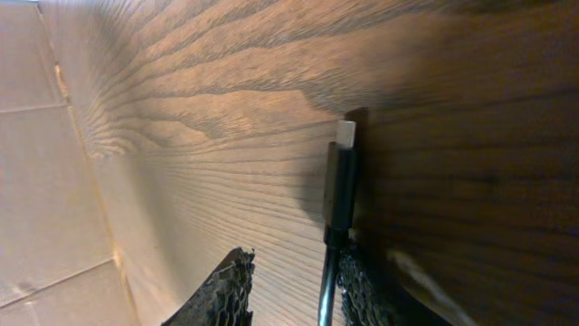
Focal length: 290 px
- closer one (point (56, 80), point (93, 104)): Point (93, 104).
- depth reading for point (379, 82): 71 mm.
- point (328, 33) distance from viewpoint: 78 mm.
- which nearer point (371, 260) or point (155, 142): Point (371, 260).
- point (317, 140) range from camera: 92 mm.
